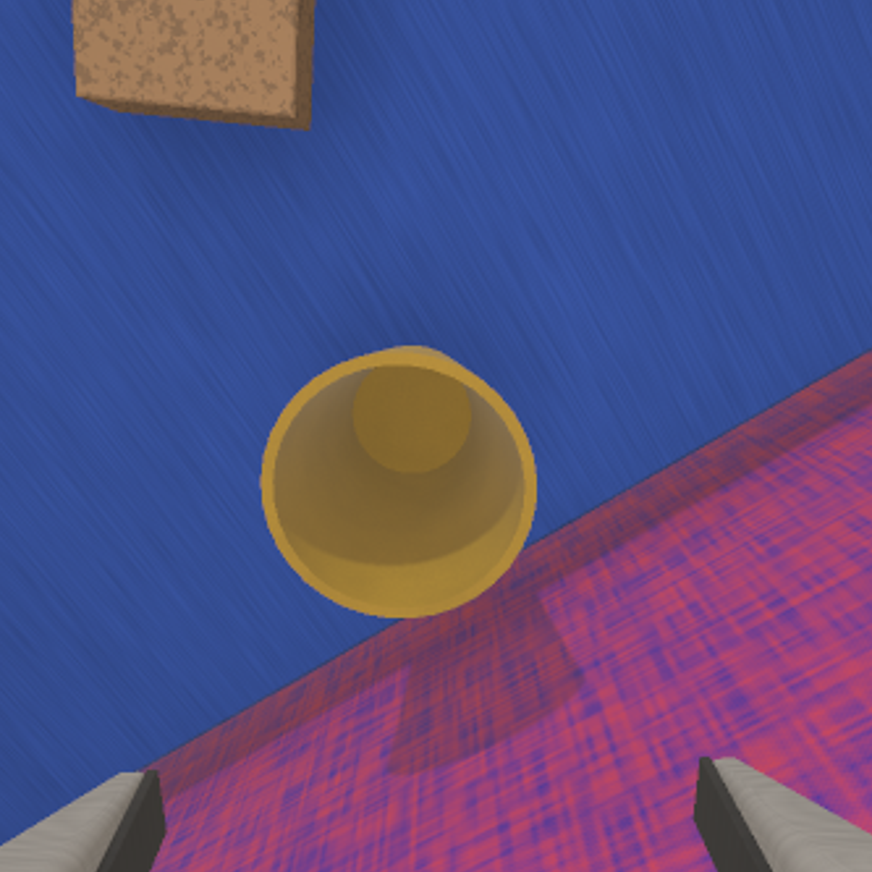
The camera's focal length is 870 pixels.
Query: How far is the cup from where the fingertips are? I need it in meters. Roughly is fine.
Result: 0.20 metres
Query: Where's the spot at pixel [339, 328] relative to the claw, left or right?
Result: Left
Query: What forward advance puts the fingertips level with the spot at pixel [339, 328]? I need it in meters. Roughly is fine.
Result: 0.22 metres
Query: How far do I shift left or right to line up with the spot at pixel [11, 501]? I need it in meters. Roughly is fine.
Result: Left by 0.15 metres
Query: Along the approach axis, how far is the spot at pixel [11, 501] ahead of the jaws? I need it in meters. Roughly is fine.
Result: 0.22 metres
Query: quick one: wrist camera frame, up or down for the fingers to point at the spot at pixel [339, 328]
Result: Up
